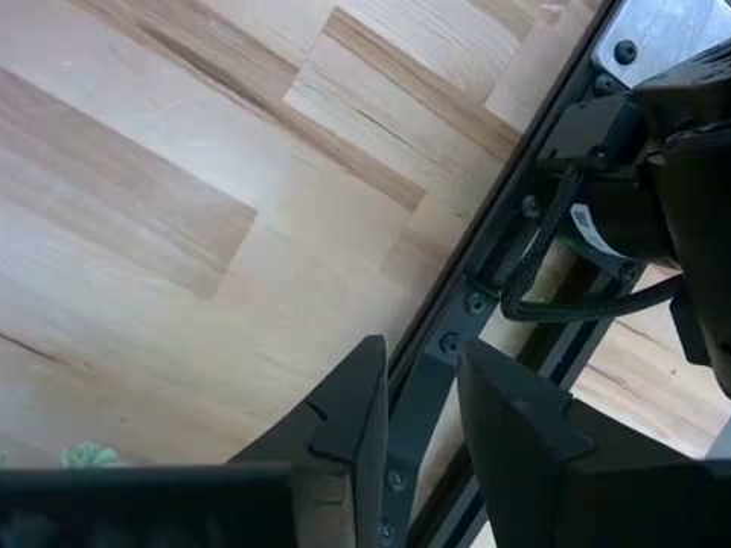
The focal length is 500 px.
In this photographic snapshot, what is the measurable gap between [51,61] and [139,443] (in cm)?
15.9

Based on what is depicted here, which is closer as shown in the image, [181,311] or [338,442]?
[338,442]

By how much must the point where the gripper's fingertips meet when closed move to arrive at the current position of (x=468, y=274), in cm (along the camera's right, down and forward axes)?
(2.8, -1.8, 9.6)

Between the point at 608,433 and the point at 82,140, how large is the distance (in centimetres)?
20.7

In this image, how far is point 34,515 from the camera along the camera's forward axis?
0.120 feet

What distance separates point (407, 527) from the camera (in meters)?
0.181

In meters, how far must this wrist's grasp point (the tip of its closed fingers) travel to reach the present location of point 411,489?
0.101

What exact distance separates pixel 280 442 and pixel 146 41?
0.187 m

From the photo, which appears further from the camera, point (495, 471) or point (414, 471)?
point (414, 471)

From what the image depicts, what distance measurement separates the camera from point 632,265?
21.2 cm

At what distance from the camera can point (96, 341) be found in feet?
0.693

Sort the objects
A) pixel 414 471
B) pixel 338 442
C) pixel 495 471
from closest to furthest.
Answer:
1. pixel 338 442
2. pixel 495 471
3. pixel 414 471

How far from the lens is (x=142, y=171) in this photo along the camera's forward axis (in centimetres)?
20.2

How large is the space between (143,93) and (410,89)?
0.107m

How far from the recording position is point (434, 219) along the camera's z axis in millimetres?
221

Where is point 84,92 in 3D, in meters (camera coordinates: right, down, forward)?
(-0.108, -0.070, 0.194)

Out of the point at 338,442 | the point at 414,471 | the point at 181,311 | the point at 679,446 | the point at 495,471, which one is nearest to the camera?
the point at 338,442

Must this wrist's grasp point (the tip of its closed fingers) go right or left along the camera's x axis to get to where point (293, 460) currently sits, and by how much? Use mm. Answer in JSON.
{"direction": "left", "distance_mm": 23}

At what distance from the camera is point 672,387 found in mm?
256

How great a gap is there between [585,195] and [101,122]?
18.4 centimetres

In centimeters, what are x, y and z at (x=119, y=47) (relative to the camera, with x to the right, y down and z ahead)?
(-9.4, -8.7, 19.3)

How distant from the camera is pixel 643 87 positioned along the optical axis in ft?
0.382

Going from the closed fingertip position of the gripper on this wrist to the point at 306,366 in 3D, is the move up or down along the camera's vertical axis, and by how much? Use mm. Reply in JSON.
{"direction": "down", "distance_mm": 23}

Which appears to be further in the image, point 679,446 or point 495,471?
point 679,446

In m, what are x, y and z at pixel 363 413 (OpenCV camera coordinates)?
(0.000, 0.020, 0.070)

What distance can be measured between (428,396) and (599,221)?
92 millimetres

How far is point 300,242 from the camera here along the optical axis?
215mm
